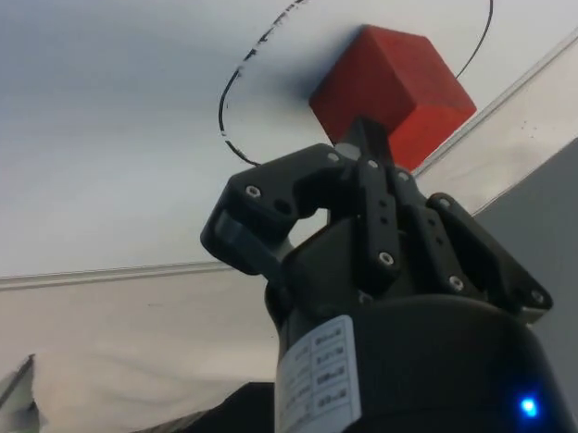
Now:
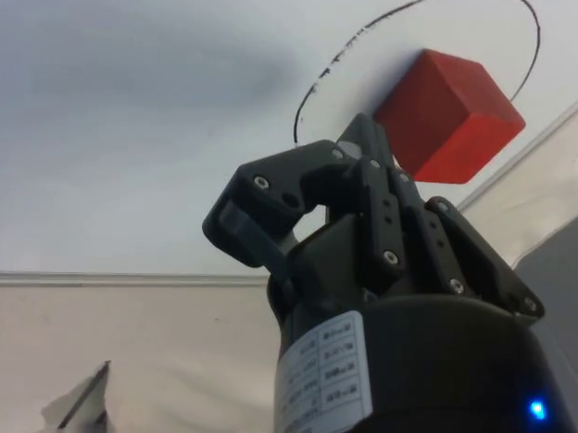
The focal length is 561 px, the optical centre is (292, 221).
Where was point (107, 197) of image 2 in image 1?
[1, 203]
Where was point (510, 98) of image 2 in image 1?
[458, 74]
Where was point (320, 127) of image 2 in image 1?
[250, 113]
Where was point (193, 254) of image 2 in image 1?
[115, 250]
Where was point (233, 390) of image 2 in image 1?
[178, 367]
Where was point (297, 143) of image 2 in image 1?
[225, 131]
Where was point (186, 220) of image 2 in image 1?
[102, 218]
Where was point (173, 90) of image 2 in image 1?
[65, 82]
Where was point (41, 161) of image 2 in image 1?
out of view
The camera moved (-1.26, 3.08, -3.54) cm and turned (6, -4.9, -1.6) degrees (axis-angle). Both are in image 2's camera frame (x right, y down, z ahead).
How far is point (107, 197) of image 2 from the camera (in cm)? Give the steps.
In image 1: (1, 203)
Lens distortion: small
Corrected for the turn = (1, 203) rotated by (-6, 4.9, 1.6) degrees = (59, 254)
Disparity in y = 254 - 197 = 57 px
Pixels from centre = 254 - 221 = 33 px
Depth = (focal length * move down - pixels from centre * move ahead) / disparity = (561 * 3.08 - 33 * (-3.54)) / 57 = (1727.88 - (-116.82)) / 57 = 1844.7 / 57 = 32.4 cm
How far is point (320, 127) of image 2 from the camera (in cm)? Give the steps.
In image 1: (250, 113)
Lens distortion: small
Corrected for the turn = (250, 113) rotated by (-6, 4.9, 1.6) degrees = (301, 173)
Disparity in y = 173 - 127 = 46 px
Pixels from centre = 173 - 221 = -48 px
Depth = (focal length * move down - pixels from centre * move ahead) / disparity = (561 * 3.08 - (-48) * (-3.54)) / 46 = (1727.88 - 169.92) / 46 = 1557.96 / 46 = 33.9 cm
